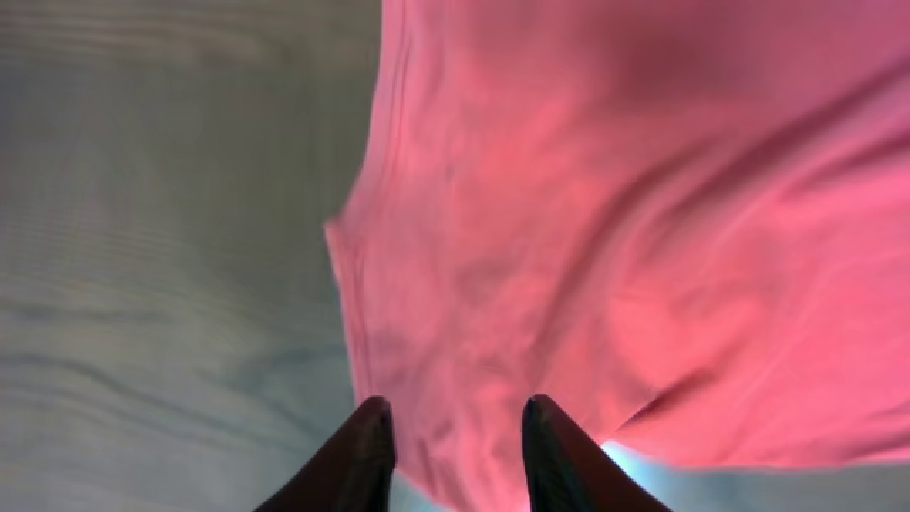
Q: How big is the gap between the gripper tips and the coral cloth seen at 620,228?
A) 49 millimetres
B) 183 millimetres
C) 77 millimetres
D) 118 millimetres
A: B
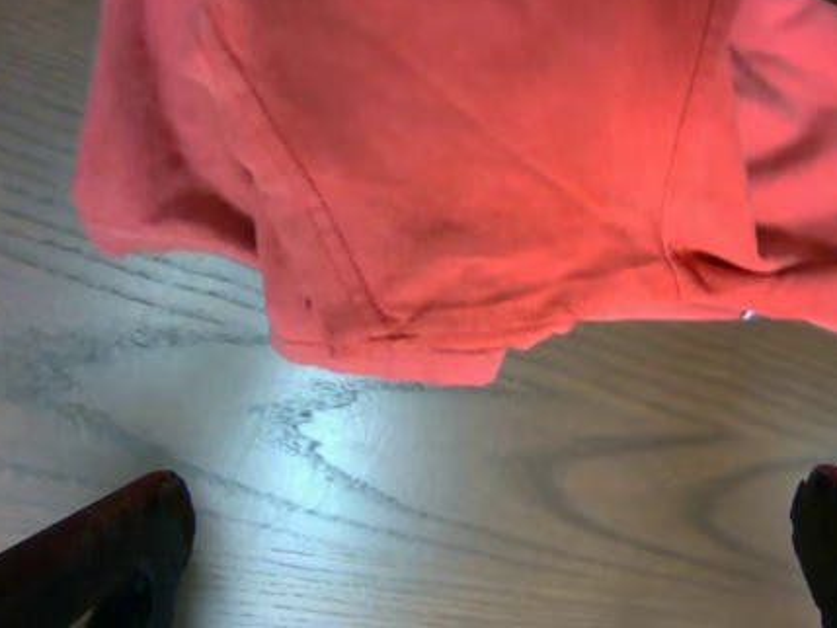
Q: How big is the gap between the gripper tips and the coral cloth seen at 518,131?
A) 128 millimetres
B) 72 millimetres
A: A
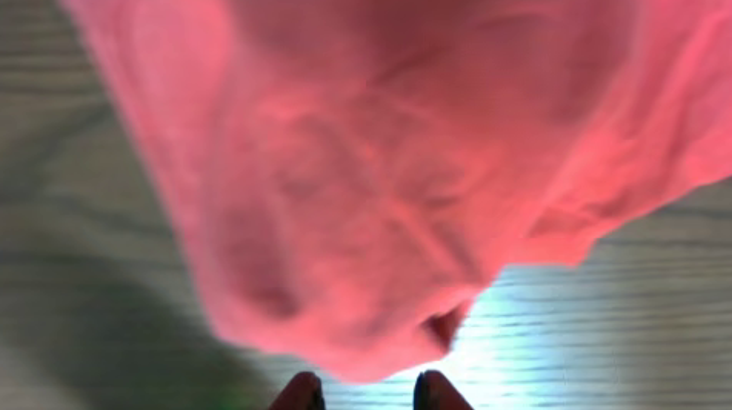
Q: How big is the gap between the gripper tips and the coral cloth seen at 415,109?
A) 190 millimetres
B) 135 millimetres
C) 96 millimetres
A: B
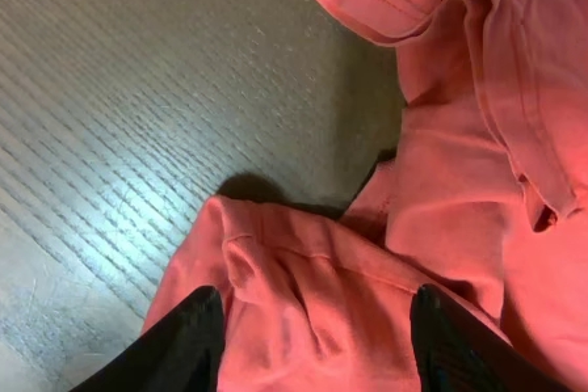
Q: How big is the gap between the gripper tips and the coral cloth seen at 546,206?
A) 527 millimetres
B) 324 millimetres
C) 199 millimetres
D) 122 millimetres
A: D
